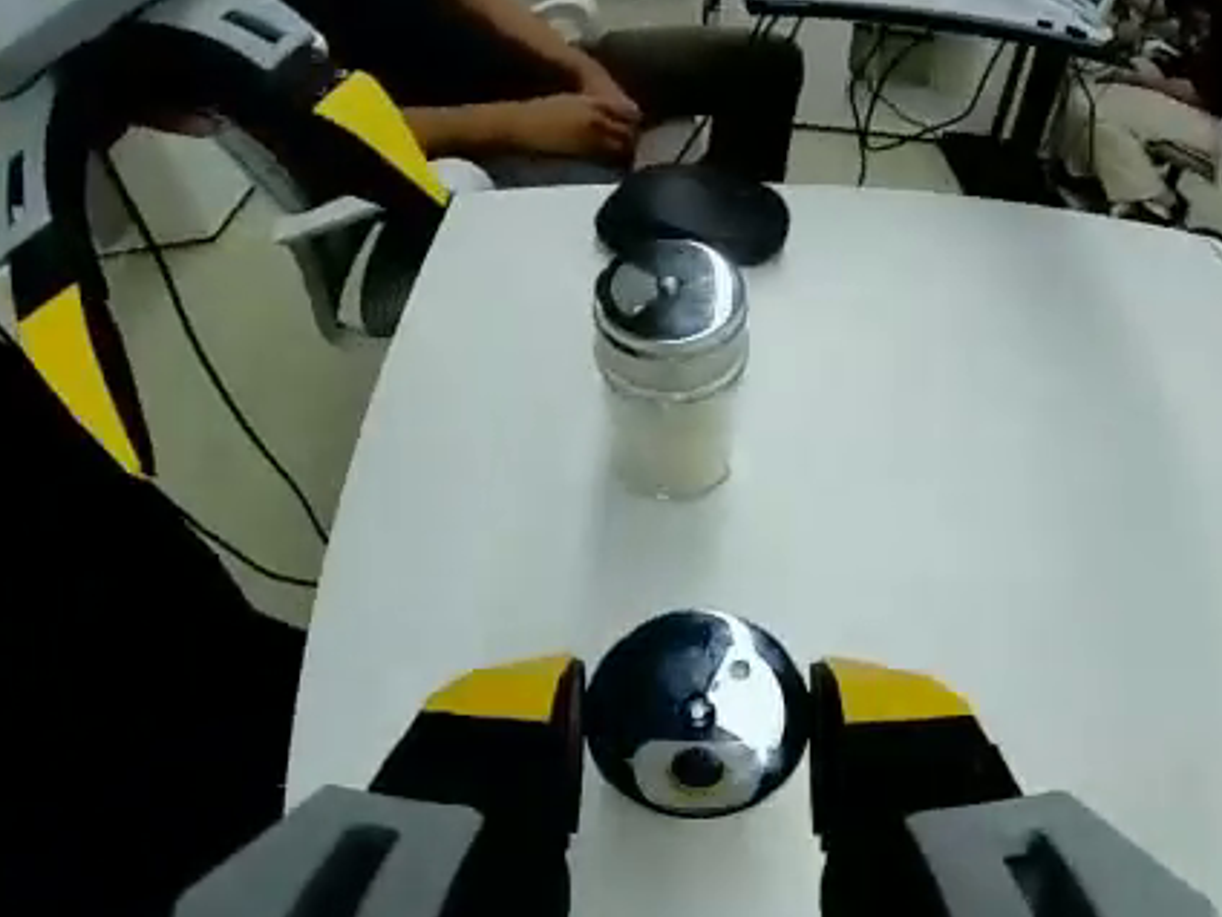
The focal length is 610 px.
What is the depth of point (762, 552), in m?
0.21
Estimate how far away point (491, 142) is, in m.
0.58
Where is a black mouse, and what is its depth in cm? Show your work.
Location: (713, 206)
Edges: (607, 204), (788, 221)
Size in the image = sqrt((788 - 607)^2 + (221 - 204)^2) = 182 px
Actual size ≈ 9.5 cm
Depth = focal length * actual size / size in the image = 610 * 9.5 / 182 = 31.8 cm
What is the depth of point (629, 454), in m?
0.21
